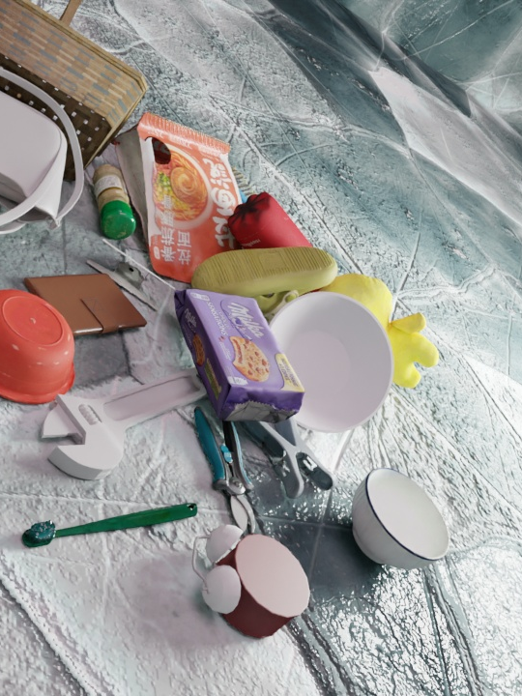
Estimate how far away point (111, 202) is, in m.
1.087
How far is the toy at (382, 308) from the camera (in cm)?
118.0
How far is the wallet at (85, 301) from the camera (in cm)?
95.8
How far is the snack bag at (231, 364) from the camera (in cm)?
98.9
